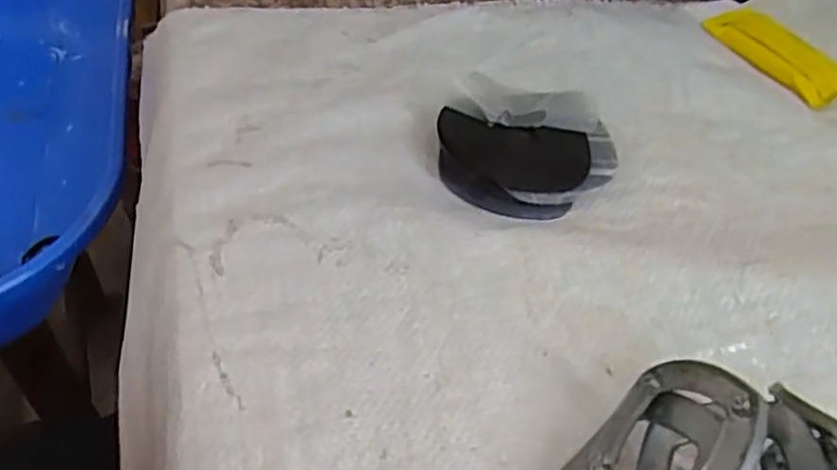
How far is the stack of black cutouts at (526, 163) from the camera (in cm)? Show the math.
Opposite edges: (438, 138), (615, 167)
Real size ≈ 9.8 cm
Size in the image = sqrt((615 - 438)^2 + (167 - 138)^2) = 179 px
Focal length ≈ 740 px
Depth = focal length * real size / size in the image = 740 * 9.8 / 179 = 40.5 cm
